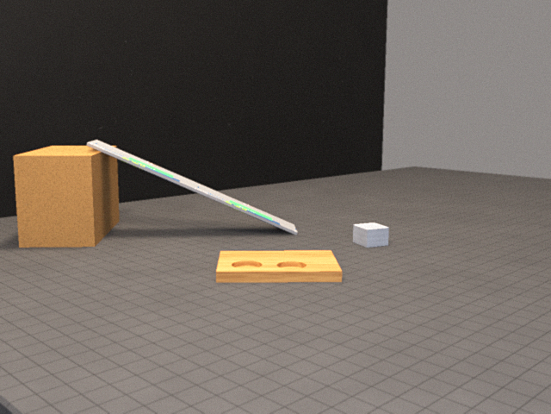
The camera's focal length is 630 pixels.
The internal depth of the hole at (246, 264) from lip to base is 0.5 cm.
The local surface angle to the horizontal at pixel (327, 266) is 1°.
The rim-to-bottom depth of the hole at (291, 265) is 0.5 cm.
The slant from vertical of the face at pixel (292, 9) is 0°.
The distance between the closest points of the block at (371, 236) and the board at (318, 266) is 6.5 cm.
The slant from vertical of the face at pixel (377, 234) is 0°.
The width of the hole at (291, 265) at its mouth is 2.5 cm.
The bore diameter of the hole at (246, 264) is 2.6 cm.
